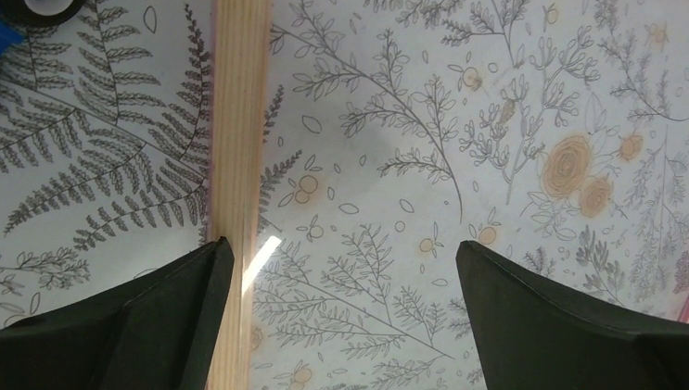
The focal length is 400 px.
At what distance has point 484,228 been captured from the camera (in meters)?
0.229

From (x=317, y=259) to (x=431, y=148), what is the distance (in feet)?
0.257

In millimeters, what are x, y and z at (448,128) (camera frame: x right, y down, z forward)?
(52, -33, 197)

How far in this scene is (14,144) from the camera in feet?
0.439

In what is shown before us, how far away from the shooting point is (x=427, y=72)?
0.182m

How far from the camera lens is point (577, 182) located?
246 millimetres

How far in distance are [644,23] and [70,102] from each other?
28.6 cm

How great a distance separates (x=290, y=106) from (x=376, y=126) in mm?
41

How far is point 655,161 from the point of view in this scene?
0.269 metres

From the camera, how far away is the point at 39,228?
0.477ft

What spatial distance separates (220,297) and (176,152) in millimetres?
59

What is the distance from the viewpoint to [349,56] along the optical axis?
16.6 centimetres

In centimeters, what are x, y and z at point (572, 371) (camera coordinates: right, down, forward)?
(4.2, 3.2, 7.2)

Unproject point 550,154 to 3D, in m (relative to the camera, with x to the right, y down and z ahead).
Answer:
(0.120, -0.024, 0.229)

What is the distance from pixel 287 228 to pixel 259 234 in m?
0.013

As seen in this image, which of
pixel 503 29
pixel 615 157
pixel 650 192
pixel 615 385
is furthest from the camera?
pixel 650 192

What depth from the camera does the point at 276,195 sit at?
17.5 cm

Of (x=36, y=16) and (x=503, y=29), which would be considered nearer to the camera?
(x=36, y=16)

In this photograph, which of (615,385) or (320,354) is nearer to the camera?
(615,385)

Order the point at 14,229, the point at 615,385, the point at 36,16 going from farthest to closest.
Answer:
the point at 14,229 → the point at 36,16 → the point at 615,385

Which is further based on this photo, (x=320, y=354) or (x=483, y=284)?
(x=320, y=354)

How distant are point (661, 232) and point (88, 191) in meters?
0.376

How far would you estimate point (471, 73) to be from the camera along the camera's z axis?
191 millimetres
